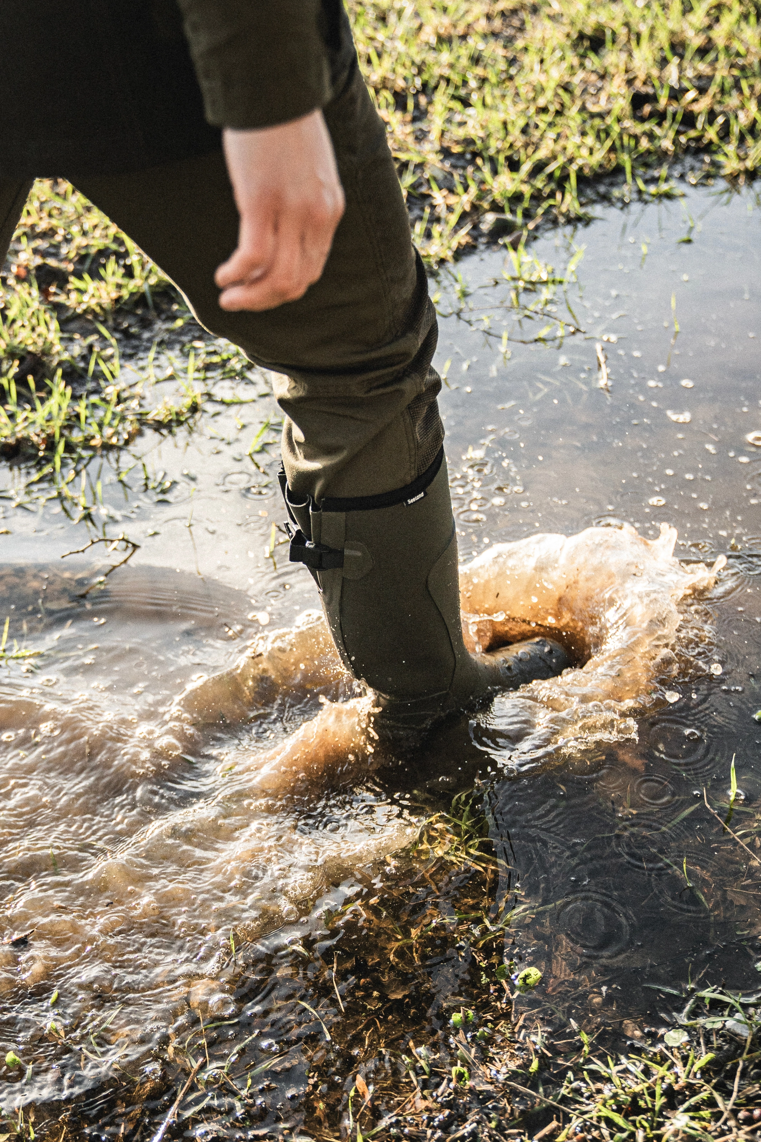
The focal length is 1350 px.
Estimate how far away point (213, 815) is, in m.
1.607
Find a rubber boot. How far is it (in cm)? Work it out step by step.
Location: (404, 602)
Opposite edges: (283, 474), (470, 705)
Size in pixels = sqrt((470 - 283)^2 + (705 - 474)^2) = 297 px
True size ≈ 33.0 cm
Depth = focal length * true size / size in pixels = 1350 * 33.0 / 297 = 150.0 cm
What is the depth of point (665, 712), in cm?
166.1
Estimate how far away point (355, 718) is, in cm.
169.0
